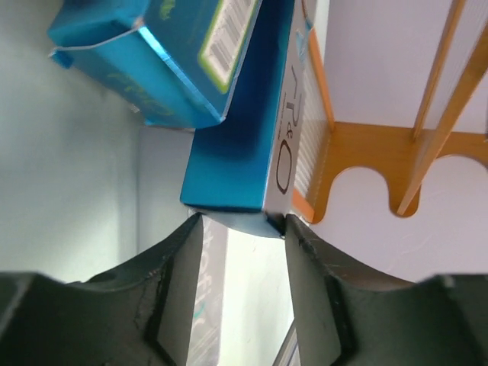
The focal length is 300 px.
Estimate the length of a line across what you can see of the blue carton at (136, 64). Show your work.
Real size ≈ 6.2 cm
Edge pixels: (61, 64), (241, 64)
Size in the image = 241 - 61 = 180 px
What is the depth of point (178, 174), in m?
0.153
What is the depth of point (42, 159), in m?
0.121
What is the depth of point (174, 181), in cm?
15.4
